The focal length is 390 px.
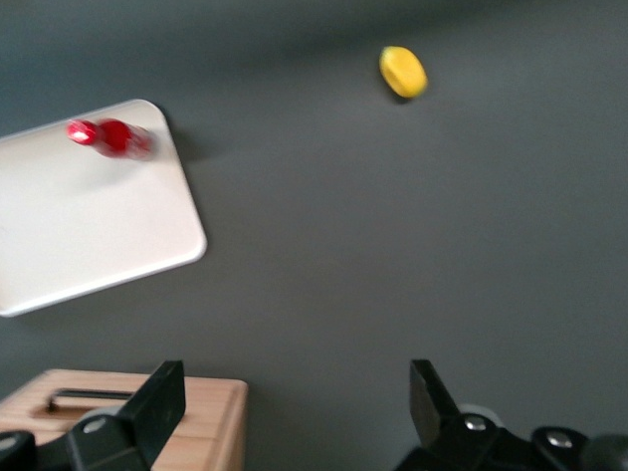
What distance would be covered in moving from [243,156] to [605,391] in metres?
0.82

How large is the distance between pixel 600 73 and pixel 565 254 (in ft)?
1.04

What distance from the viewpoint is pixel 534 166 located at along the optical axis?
0.66 metres

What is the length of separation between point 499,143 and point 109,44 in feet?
2.13

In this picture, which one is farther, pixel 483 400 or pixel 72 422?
pixel 483 400

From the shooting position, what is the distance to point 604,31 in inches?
25.00

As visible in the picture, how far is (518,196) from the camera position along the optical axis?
66.7cm

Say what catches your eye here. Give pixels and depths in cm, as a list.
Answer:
- tray (85, 225): 61.8 cm

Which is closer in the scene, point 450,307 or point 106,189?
point 106,189

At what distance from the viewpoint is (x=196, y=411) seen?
55.1cm

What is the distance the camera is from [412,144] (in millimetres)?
641

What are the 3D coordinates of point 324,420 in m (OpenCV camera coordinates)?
(0.020, 0.340, 0.701)

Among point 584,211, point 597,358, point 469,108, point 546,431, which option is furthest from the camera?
point 597,358

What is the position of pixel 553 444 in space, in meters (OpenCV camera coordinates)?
(0.054, 0.047, 0.085)

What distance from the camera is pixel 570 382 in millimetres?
728

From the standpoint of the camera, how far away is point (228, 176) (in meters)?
0.63

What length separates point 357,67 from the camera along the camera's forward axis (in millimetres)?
616

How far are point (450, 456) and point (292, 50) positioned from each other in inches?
24.79
